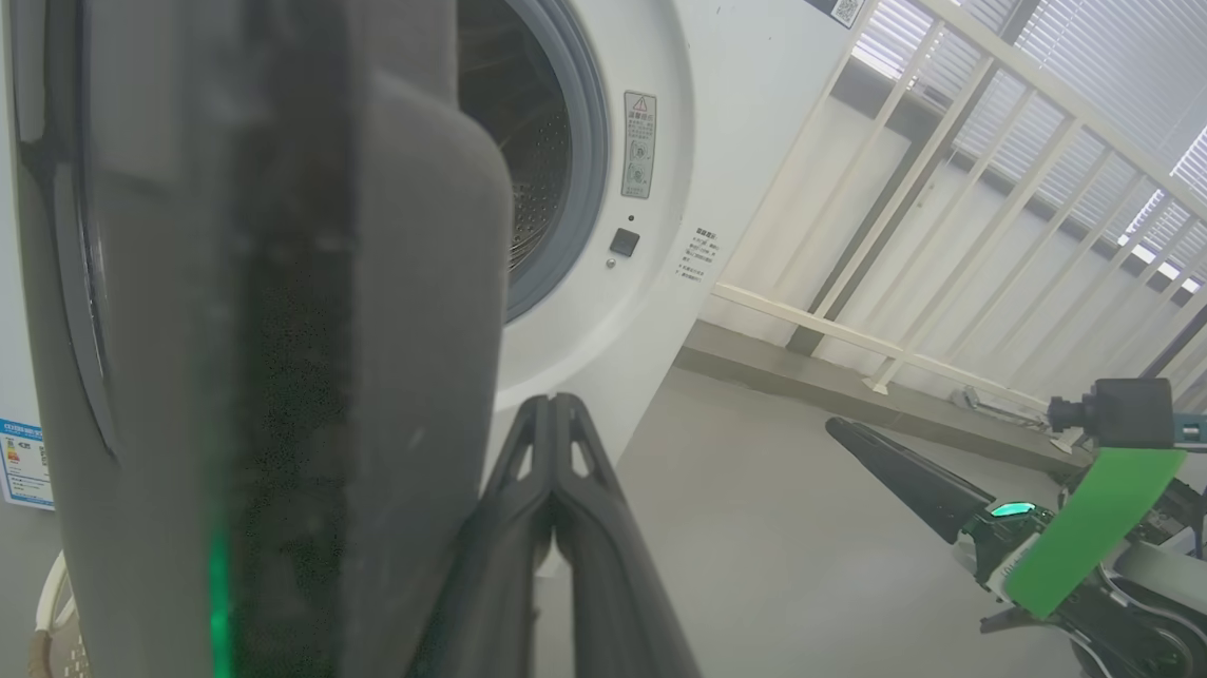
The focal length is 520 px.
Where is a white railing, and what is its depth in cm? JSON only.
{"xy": [1065, 327], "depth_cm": 145.8}
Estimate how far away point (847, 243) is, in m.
1.344
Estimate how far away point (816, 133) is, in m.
1.188
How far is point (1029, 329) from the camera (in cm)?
145.2
